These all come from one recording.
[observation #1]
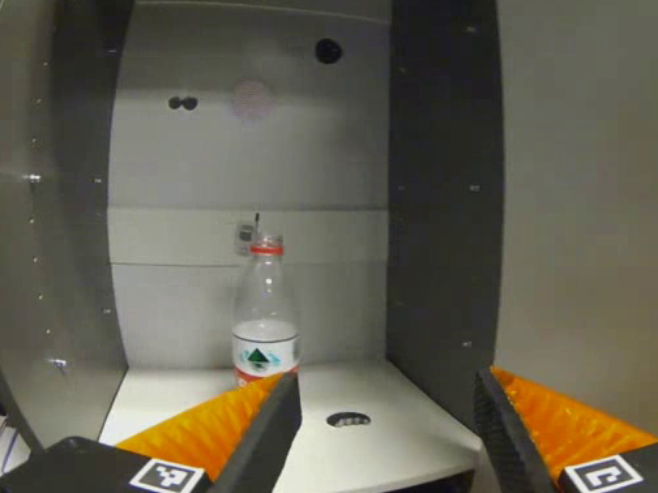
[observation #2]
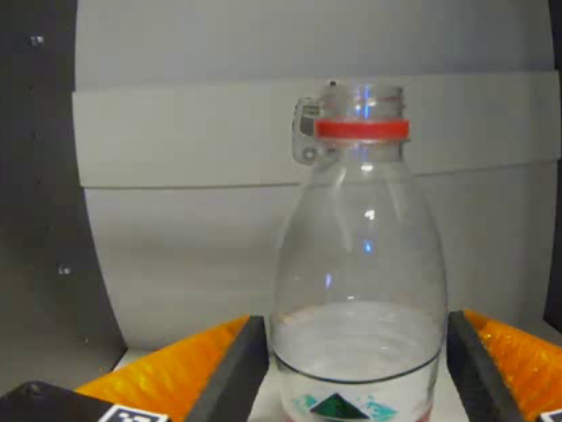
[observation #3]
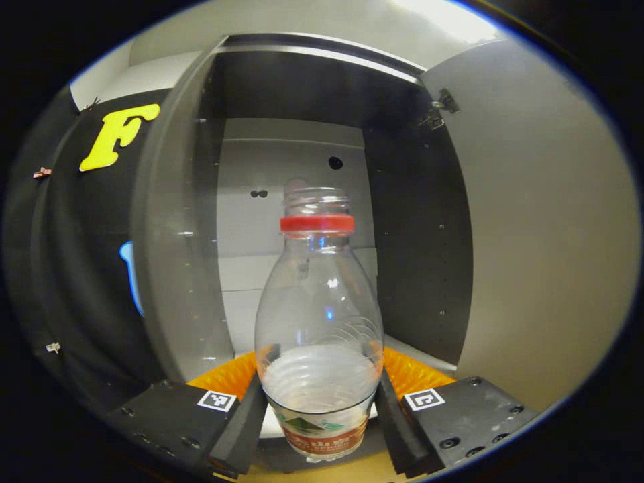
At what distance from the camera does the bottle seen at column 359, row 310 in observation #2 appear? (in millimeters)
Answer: I'd estimate 129 mm.
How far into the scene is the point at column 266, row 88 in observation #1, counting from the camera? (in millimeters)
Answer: Estimated at 487 mm.
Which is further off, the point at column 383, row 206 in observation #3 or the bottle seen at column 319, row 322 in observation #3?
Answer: The point at column 383, row 206 in observation #3 lies farther out.
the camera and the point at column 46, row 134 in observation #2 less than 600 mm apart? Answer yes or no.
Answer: yes
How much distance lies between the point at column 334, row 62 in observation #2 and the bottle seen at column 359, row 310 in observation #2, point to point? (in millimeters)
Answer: Roughly 195 mm.
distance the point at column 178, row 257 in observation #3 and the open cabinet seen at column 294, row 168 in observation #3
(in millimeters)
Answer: My estimate is 369 mm.
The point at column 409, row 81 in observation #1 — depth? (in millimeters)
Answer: About 444 mm.
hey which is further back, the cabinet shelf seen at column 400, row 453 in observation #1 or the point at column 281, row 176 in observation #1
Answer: The point at column 281, row 176 in observation #1, by depth.
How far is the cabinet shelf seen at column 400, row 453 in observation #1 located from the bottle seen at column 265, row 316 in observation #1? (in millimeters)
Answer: Estimated: 194 mm.
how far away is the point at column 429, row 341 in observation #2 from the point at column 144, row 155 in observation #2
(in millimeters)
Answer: Around 227 mm.
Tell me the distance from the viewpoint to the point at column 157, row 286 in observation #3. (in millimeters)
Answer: That's 113 mm.
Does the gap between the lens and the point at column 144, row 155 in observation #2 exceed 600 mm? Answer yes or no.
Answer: no
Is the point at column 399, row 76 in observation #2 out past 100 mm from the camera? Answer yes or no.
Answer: yes
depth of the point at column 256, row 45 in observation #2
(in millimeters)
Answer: Roughly 263 mm from the viewpoint.
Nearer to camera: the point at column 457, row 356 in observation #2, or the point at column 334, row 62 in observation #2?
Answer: The point at column 457, row 356 in observation #2, by the look of it.
